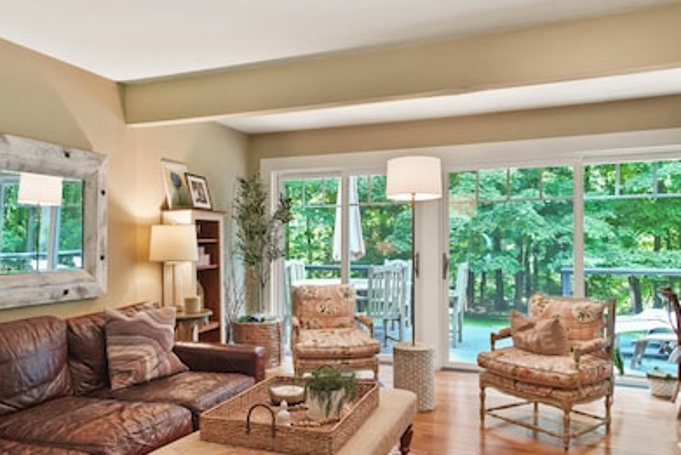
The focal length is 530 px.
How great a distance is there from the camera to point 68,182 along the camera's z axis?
11.2 feet

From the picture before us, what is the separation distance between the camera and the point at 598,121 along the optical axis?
4728mm

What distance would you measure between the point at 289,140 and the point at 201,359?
2973mm

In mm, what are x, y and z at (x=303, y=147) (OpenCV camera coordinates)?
(-413, -872, 5702)

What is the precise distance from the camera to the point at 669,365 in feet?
15.2

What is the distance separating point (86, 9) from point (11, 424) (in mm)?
2036

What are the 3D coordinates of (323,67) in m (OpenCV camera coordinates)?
(-0.12, -1.02, 3.36)

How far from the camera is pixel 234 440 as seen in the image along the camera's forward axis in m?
2.09

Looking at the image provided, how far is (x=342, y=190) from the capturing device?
569 cm

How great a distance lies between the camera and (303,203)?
586cm

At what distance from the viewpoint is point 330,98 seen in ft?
10.9

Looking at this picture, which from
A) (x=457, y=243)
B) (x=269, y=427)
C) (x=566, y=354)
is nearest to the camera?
(x=269, y=427)

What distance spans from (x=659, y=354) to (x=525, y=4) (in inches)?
140

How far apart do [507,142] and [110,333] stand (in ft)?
12.4

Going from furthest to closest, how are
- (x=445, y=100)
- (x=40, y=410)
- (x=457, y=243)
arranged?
(x=457, y=243) > (x=445, y=100) > (x=40, y=410)

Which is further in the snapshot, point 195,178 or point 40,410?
point 195,178

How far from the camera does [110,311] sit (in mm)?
3247

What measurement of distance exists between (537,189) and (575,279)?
0.89 metres

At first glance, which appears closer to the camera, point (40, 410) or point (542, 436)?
point (40, 410)

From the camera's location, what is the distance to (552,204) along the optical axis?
5.00 metres

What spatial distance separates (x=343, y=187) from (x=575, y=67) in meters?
3.11

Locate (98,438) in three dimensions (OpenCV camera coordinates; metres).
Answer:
(-1.06, 0.92, 2.24)

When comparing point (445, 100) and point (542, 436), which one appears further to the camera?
point (445, 100)
